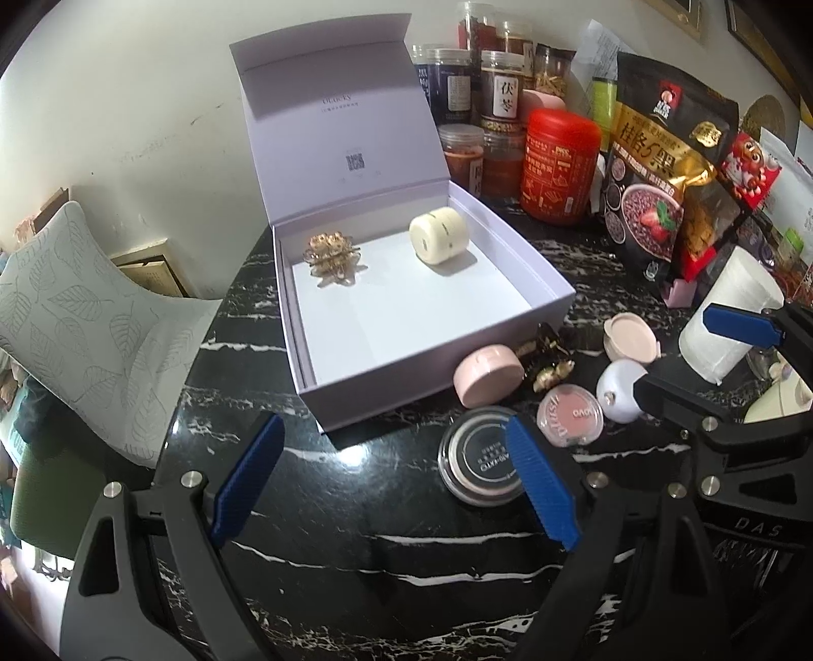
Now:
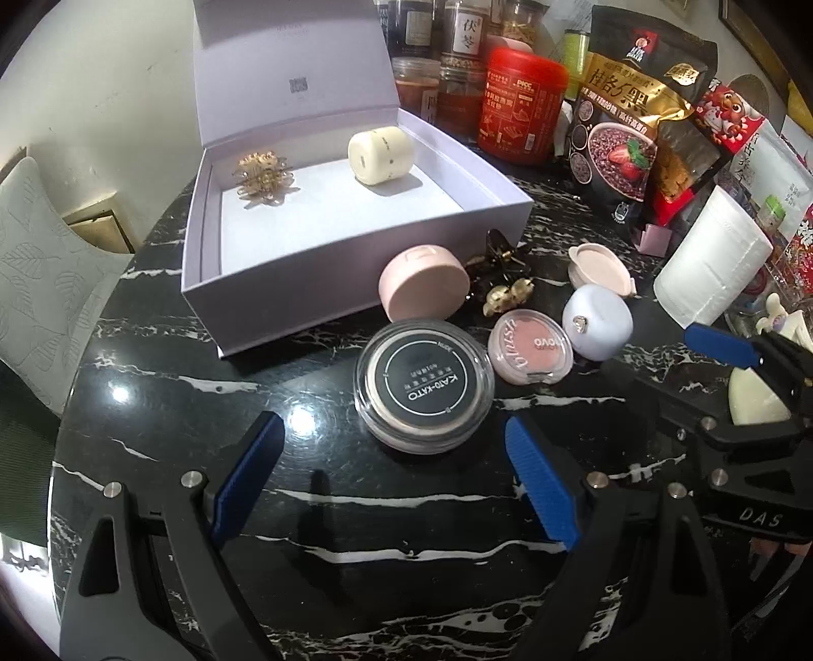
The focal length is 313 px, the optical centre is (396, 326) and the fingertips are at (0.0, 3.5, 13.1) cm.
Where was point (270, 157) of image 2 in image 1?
[338, 239]
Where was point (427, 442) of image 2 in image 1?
[492, 499]
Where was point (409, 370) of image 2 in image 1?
[480, 448]
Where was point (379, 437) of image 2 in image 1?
[457, 496]
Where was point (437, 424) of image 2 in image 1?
[500, 486]
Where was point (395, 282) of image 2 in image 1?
[468, 380]
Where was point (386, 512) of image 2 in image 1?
[460, 547]
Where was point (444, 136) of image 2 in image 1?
[495, 216]
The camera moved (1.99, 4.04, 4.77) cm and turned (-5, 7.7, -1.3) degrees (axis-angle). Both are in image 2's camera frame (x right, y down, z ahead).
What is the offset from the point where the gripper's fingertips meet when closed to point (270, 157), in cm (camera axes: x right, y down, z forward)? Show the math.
Same point in image 1: (338, 239)
Lens distortion: too large to triangulate
Depth by eye ≈ 24.5 cm
Right of the camera ≈ -11.8 cm
Down from the camera ≈ -15.7 cm
From the fingertips = (right, down, depth) − fingertips = (-11.8, -15.7, 24.5) − (0.0, 3.5, 13.1) = (-11.8, -19.2, 11.4) cm
Would the fingertips close on that exact spot? no
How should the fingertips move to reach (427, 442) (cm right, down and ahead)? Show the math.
Same point in image 1: (492, 499)
Lens distortion: too large to triangulate
Depth by eye ≈ 12.7 cm
Right of the camera ≈ 1.3 cm
Down from the camera ≈ 5.0 cm
From the fingertips = (right, down, depth) − fingertips = (1.3, 5.0, 12.7) − (0.0, 3.5, 13.1) = (1.3, 1.5, -0.4) cm
Would the fingertips close on that exact spot? maybe
